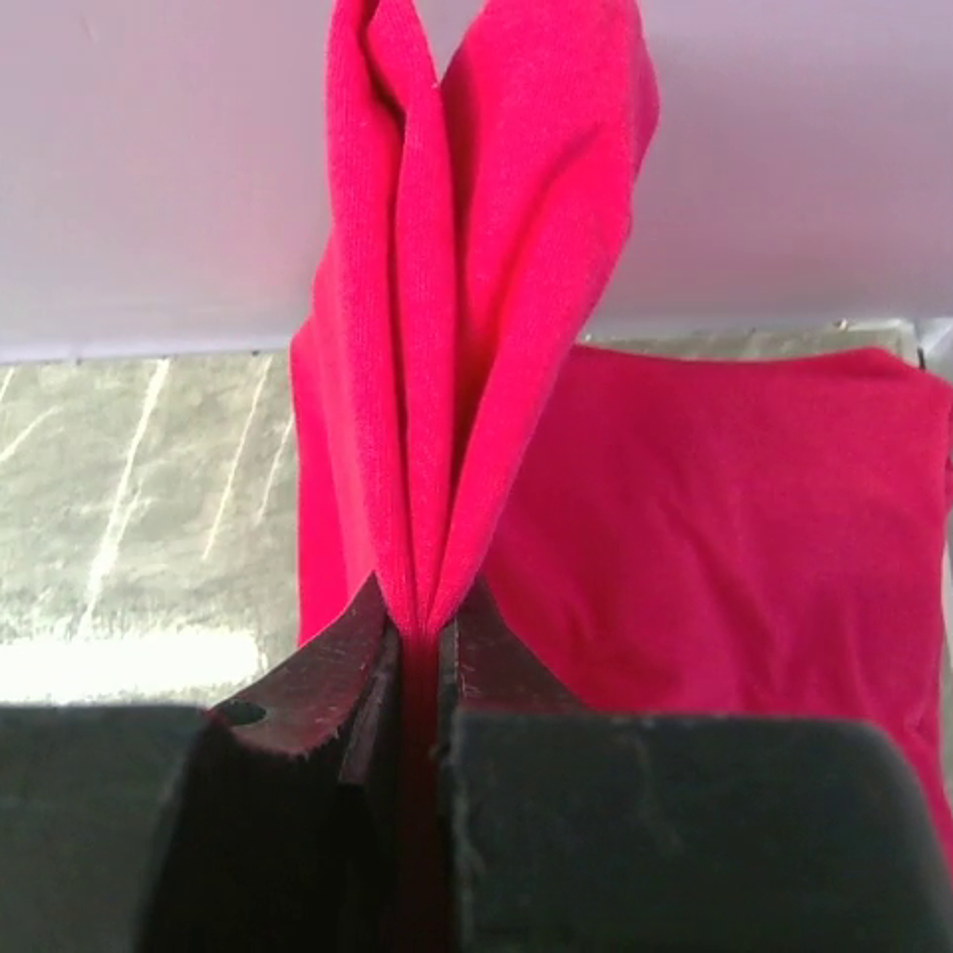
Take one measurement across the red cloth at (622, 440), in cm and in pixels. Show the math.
True size ≈ 27.2 cm
Edges: (301, 442), (952, 439)
Size in pixels = √((952 - 301)² + (442 - 439)²) = 651 px
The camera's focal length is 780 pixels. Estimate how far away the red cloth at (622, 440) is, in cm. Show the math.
Depth = focal length × true size / size in pixels = 780 × 27.2 / 651 = 32.6 cm
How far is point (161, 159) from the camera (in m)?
0.209
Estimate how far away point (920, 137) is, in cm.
21.4
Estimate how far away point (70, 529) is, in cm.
32.9
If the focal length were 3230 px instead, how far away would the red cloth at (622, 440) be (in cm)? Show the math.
Depth = focal length × true size / size in pixels = 3230 × 27.2 / 651 = 135.0 cm
